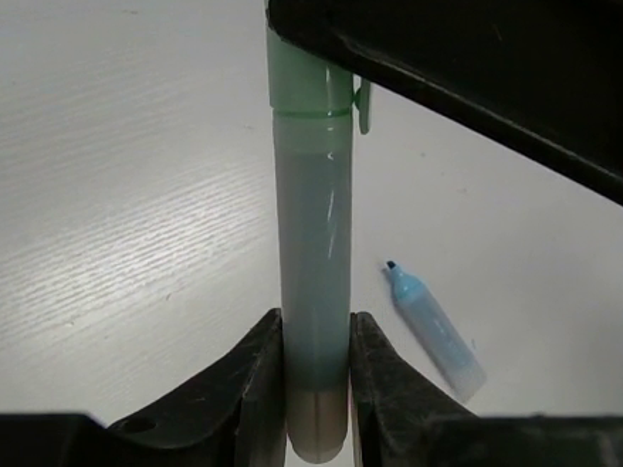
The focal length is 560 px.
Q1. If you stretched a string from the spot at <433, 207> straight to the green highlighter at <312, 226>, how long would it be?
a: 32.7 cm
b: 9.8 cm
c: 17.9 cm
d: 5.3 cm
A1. a: 32.7 cm

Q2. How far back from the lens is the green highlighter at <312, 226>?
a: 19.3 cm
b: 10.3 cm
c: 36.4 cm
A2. b: 10.3 cm

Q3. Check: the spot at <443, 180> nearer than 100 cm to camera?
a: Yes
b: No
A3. a: Yes

